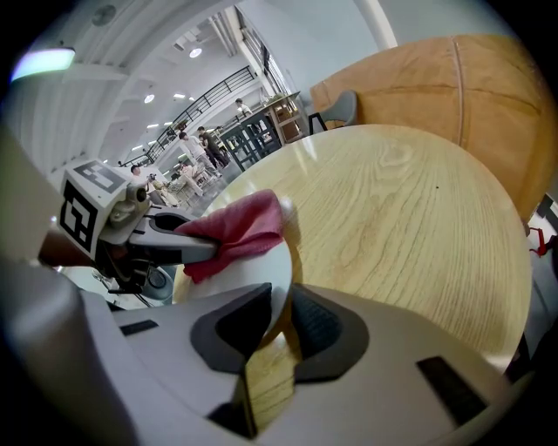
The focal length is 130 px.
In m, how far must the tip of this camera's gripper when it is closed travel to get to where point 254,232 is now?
0.061

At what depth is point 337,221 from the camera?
13.4 centimetres

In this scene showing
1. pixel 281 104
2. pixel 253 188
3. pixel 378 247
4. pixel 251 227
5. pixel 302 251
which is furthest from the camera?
pixel 281 104

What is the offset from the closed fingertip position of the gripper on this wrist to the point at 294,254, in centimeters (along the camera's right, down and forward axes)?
(2.2, -1.4, 2.6)

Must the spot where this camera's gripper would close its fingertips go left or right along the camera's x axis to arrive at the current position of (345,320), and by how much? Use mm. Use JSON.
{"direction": "right", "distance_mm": 40}

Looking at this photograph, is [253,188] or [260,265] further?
[253,188]

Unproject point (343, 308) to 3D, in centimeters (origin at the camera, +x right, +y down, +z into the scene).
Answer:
(3.7, 5.4, 6.3)

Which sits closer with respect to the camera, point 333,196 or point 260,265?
point 260,265

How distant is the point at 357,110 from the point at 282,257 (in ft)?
3.899

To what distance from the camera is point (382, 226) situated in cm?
10.6

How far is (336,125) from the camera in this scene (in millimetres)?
1218

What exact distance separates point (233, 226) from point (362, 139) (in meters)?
0.307

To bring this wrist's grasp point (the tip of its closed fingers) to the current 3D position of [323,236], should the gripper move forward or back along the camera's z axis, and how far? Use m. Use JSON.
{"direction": "forward", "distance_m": 0.023}

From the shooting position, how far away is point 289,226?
0.531 ft

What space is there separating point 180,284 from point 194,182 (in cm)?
321.7

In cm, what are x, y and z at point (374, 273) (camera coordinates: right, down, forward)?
(7.4, 4.4, 8.5)

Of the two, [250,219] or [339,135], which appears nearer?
[250,219]

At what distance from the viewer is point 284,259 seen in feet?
0.407

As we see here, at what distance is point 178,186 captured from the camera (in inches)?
95.30

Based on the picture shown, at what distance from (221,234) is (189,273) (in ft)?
0.243

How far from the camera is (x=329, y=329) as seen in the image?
58 millimetres

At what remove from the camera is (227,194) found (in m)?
0.357

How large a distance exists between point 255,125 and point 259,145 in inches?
15.78

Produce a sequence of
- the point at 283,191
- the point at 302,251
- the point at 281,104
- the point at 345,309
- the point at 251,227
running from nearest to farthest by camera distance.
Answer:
the point at 345,309 < the point at 302,251 < the point at 251,227 < the point at 283,191 < the point at 281,104

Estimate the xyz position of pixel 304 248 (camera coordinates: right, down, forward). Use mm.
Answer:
(25, 32, 131)

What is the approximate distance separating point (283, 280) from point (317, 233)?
0.197ft

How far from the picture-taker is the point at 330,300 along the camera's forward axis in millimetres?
76
